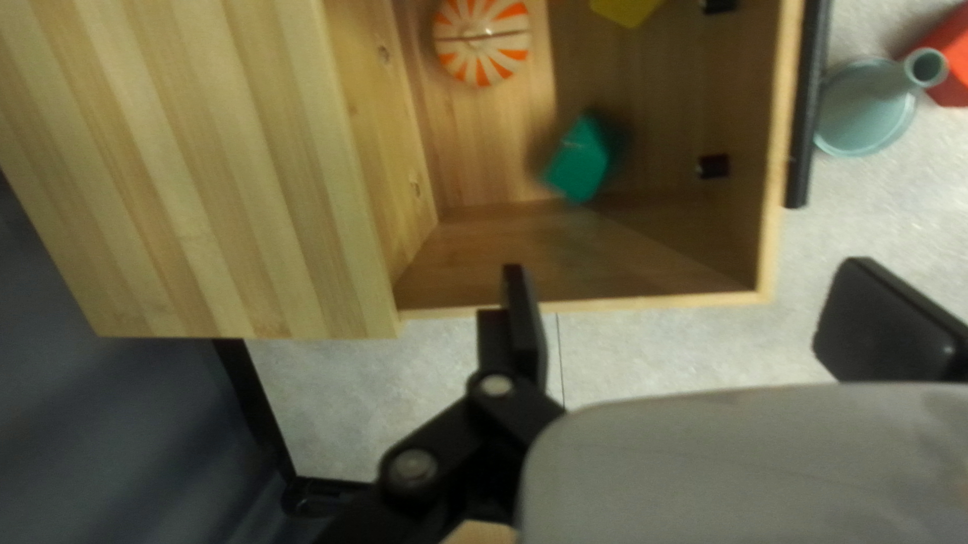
At its longest, the blurred green block measures roughly 4.7 cm.
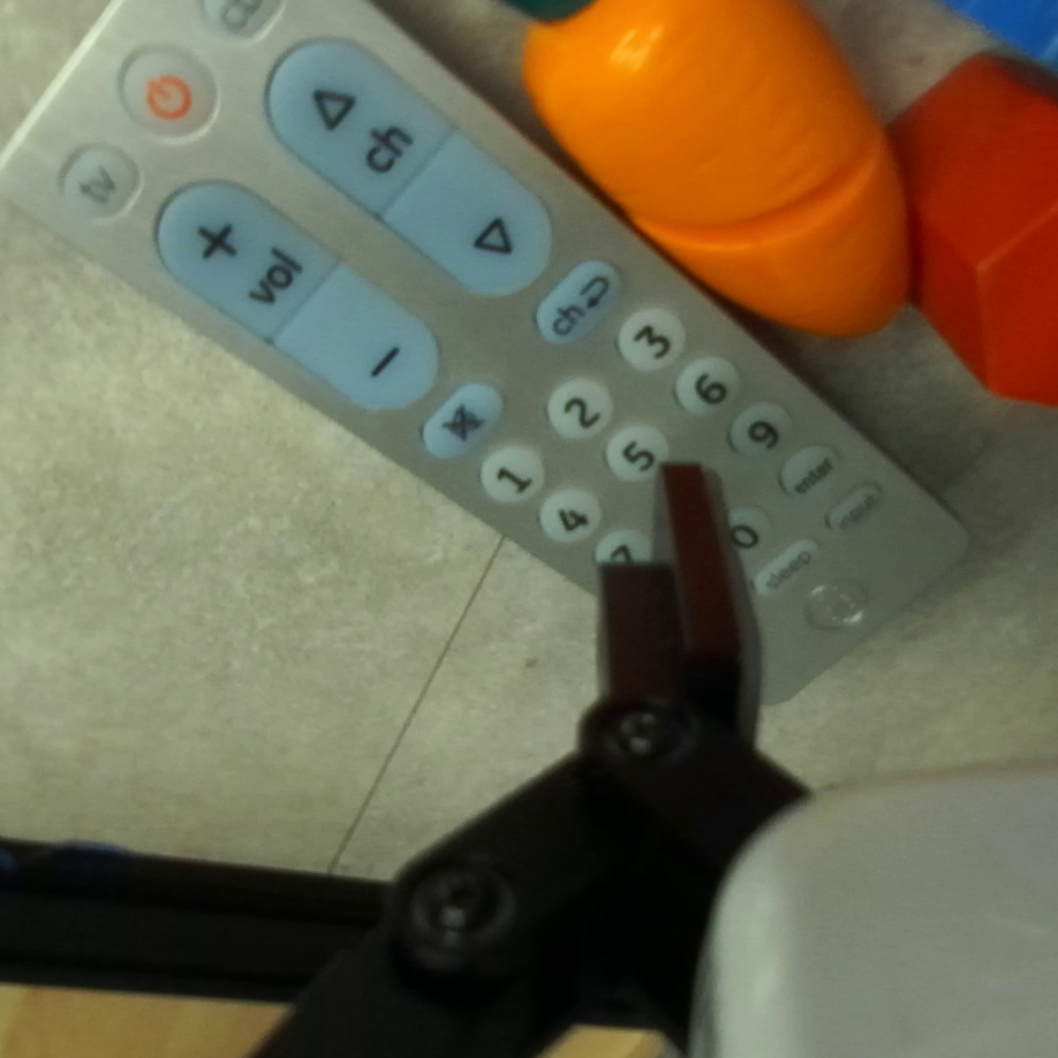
At its longest, the remote measures roughly 14.9 cm.
